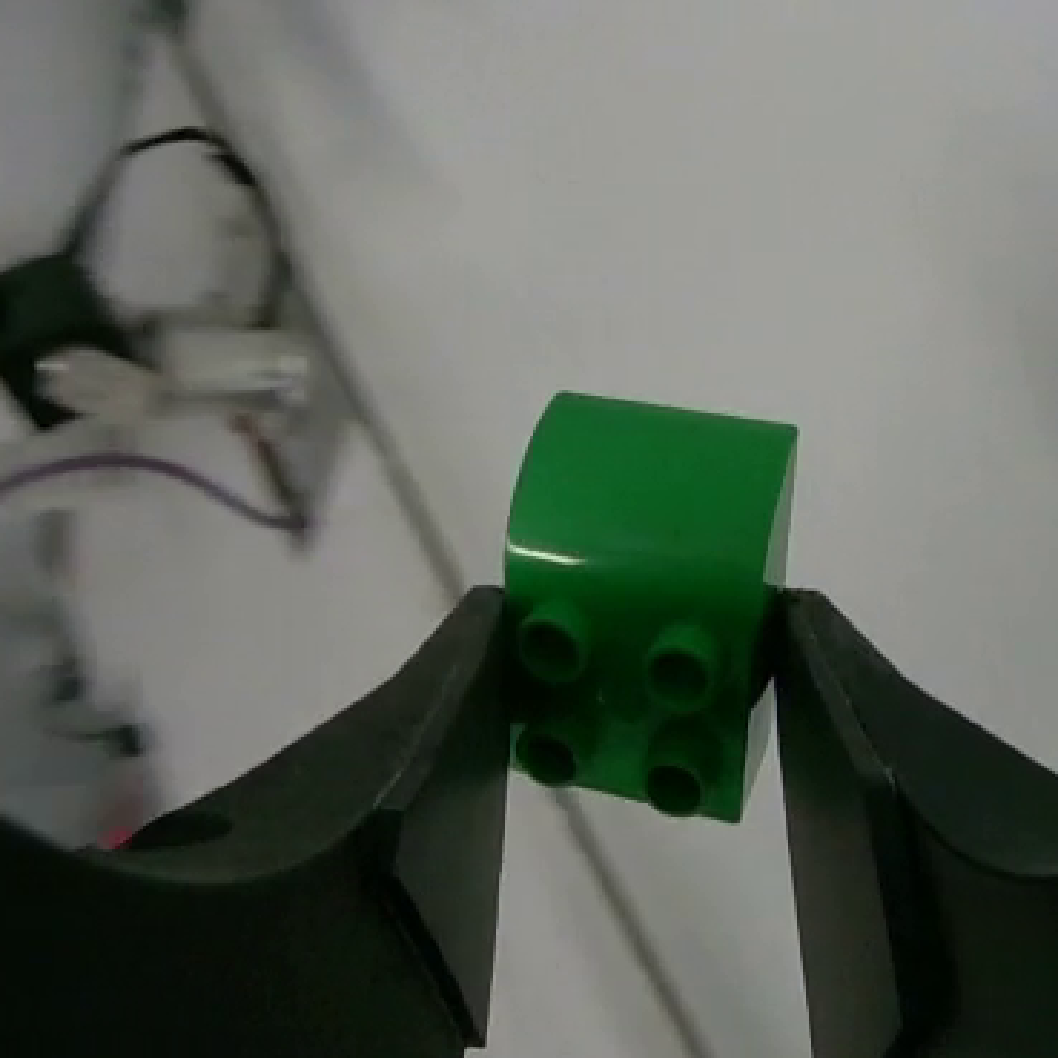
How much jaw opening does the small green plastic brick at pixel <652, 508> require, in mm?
Roughly 31mm
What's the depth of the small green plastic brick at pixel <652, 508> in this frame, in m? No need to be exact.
Roughly 0.13m
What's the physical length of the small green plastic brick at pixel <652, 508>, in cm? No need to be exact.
Roughly 5cm
